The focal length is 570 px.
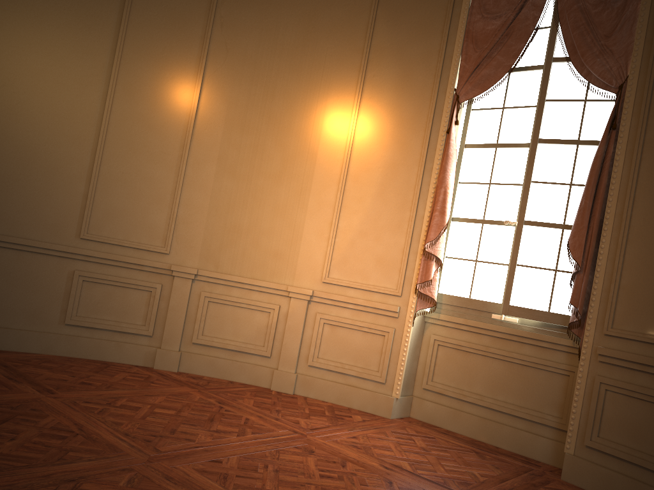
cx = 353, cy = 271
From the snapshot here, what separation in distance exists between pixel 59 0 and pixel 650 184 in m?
4.56

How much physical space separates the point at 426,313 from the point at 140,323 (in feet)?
7.90

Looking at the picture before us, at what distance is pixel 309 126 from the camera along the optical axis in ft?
16.0

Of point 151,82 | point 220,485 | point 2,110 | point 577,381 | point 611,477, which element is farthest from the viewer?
point 151,82

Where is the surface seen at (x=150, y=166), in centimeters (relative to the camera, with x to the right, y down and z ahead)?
(-171, -89, 478)

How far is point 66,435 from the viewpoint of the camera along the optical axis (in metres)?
2.82

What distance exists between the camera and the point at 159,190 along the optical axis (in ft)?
15.8

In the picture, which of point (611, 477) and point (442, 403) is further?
point (442, 403)

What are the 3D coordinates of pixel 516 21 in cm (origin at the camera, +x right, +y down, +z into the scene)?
(124, -190, 430)

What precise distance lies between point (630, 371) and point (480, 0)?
9.94 feet

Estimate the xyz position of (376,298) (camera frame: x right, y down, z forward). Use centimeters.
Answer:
(19, 22, 465)

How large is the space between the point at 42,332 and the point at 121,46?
2.42 metres

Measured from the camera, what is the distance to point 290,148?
193 inches

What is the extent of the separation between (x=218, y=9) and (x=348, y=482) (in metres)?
4.05

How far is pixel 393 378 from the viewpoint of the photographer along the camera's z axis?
4.53 m

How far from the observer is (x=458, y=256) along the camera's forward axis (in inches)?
182

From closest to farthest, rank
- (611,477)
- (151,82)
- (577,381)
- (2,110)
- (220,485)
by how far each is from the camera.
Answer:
(220,485), (611,477), (577,381), (2,110), (151,82)

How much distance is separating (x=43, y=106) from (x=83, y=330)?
1.81 meters

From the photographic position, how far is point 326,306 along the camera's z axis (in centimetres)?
477

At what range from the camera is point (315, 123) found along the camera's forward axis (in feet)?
16.0

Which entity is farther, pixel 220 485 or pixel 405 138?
pixel 405 138

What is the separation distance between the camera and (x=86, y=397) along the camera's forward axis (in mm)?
3542

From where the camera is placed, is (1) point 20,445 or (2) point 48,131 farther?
(2) point 48,131
